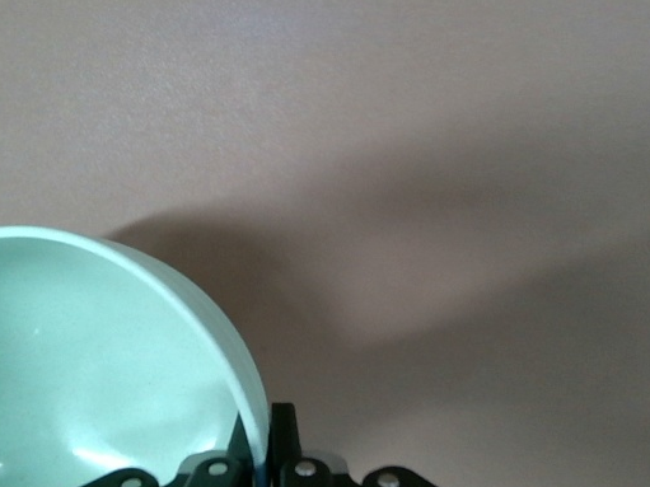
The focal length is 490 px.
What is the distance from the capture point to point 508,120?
183mm

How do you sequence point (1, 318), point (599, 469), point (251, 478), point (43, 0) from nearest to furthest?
point (251, 478), point (1, 318), point (43, 0), point (599, 469)

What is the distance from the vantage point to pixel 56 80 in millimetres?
189

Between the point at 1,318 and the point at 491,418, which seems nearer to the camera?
the point at 1,318

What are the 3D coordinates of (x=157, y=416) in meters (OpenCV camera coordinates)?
(-0.067, 0.069, 0.193)

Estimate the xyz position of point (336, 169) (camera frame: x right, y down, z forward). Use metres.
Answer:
(0.004, -0.028, 0.190)

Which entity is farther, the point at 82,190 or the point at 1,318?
the point at 82,190

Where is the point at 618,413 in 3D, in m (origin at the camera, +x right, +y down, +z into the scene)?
(0.120, 0.070, 0.204)

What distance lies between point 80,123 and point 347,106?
0.348ft

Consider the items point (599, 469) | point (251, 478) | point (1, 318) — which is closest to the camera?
point (251, 478)

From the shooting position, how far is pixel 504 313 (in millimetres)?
198

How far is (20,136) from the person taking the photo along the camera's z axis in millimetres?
195

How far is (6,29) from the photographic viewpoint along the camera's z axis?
0.19 meters

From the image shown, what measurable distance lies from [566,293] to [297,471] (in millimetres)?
133

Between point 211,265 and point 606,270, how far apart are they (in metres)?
0.15

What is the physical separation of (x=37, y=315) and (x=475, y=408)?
17.4cm

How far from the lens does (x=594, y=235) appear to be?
19.0cm

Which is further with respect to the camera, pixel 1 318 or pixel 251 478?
pixel 1 318

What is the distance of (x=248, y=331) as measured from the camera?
20.6 cm

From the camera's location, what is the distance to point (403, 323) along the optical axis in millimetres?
201

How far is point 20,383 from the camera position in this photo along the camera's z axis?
0.17 m

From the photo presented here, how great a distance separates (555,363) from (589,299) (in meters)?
0.03

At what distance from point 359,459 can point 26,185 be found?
184 millimetres
